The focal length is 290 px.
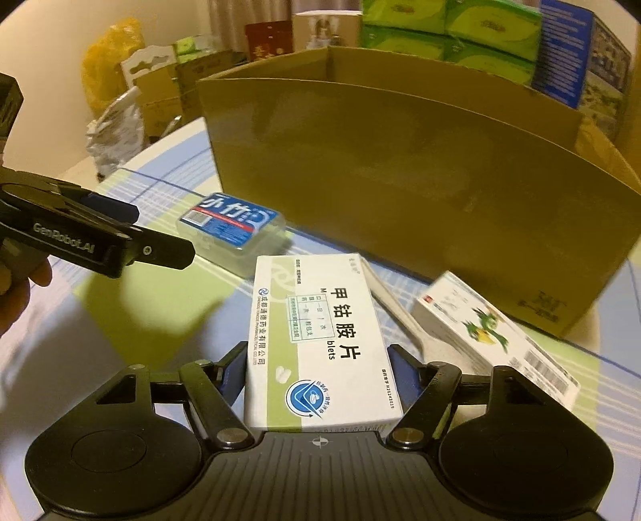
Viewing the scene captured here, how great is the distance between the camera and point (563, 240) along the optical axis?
4.96 inches

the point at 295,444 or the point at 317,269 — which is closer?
the point at 295,444

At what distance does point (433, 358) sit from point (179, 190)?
12.13 inches

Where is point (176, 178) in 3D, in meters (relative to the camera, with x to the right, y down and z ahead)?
(-0.177, -0.122, 0.329)

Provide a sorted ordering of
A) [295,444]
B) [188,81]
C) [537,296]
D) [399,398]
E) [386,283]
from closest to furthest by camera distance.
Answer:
[295,444] < [399,398] < [537,296] < [386,283] < [188,81]

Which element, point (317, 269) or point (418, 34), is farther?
point (418, 34)

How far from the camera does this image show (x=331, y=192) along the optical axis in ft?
0.67

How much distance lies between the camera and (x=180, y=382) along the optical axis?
8.1 centimetres

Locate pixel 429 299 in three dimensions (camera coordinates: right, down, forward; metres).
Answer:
(0.066, 0.013, 0.173)

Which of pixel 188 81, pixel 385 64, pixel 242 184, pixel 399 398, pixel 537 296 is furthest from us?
pixel 188 81

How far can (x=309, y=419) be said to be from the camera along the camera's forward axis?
0.11m

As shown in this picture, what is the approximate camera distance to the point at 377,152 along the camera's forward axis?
0.536ft

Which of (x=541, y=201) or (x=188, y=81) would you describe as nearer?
(x=541, y=201)

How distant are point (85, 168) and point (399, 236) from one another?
5.051 ft

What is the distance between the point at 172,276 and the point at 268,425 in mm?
165

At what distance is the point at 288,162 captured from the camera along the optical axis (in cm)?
20.7

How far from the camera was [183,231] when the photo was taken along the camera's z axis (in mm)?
228

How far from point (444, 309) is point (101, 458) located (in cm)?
17.4

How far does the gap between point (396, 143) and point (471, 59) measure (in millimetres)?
312

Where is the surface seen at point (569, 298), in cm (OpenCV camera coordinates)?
(16.2, 1.4, 14.4)

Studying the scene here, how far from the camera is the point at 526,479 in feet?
0.12

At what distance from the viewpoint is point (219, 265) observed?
0.752ft

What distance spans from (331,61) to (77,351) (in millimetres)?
413
